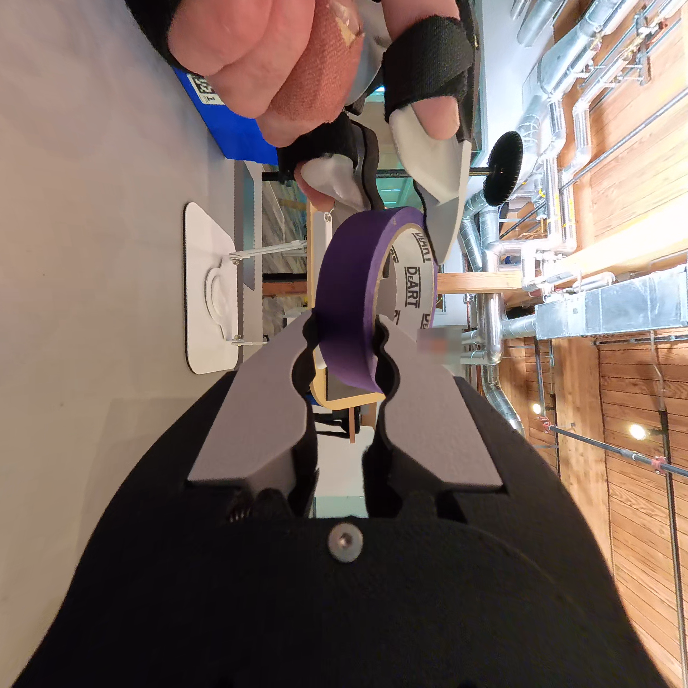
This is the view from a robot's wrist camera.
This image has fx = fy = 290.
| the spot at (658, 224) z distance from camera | 1.8m |
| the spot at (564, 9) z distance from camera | 2.9m |
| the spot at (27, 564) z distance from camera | 0.2m |
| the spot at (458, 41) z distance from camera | 0.1m |
